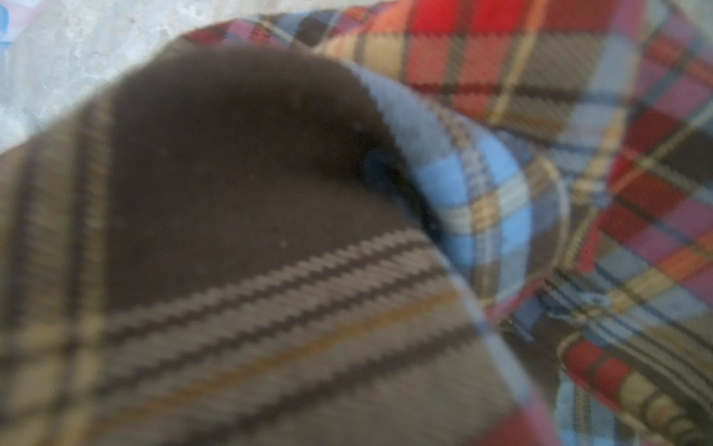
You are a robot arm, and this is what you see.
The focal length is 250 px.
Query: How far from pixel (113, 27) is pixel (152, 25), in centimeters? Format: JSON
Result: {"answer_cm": 2.9}
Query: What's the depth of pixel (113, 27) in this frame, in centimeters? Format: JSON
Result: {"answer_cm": 15.1}
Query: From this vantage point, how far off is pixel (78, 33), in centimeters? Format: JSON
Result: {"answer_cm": 15.8}
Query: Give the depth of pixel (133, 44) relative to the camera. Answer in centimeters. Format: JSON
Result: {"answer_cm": 14.8}
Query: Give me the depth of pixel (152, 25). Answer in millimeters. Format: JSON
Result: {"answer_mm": 144}
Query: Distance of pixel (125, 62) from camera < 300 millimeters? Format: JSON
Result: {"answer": true}
